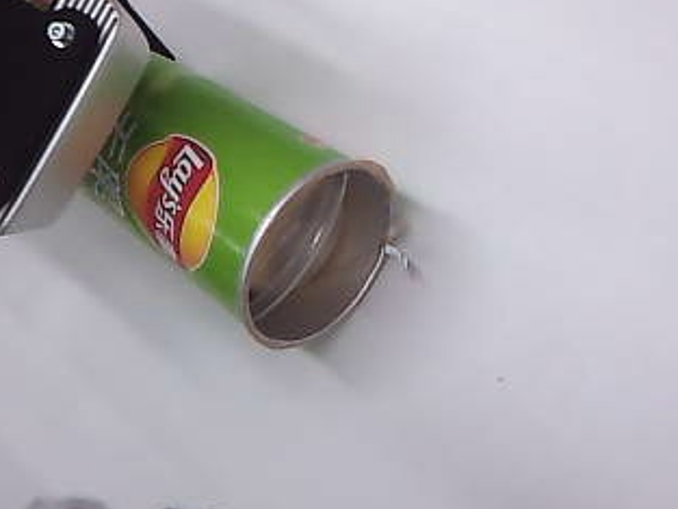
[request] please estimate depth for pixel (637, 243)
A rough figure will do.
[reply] Close to 32 cm.
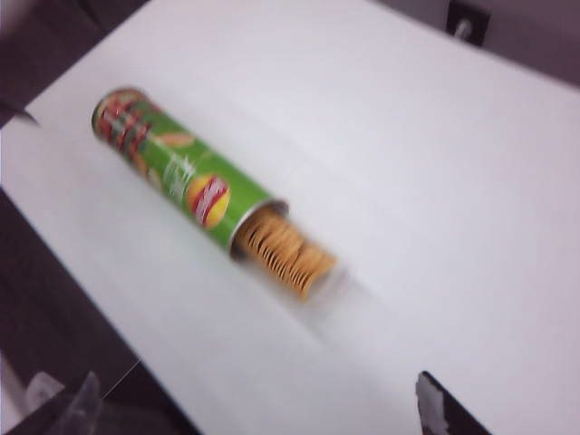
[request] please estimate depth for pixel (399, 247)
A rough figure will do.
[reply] Close to 35 cm.
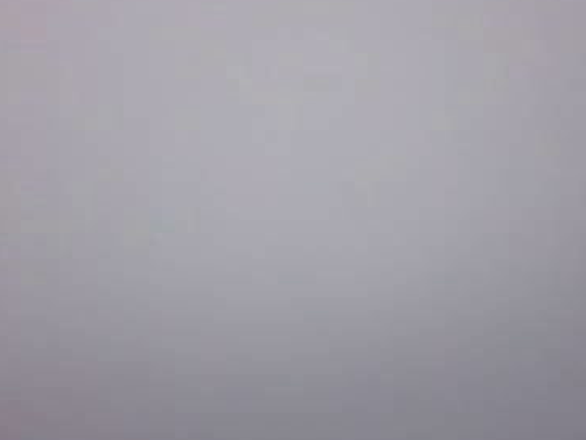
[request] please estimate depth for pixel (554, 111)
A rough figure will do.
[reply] Close to 65 cm.
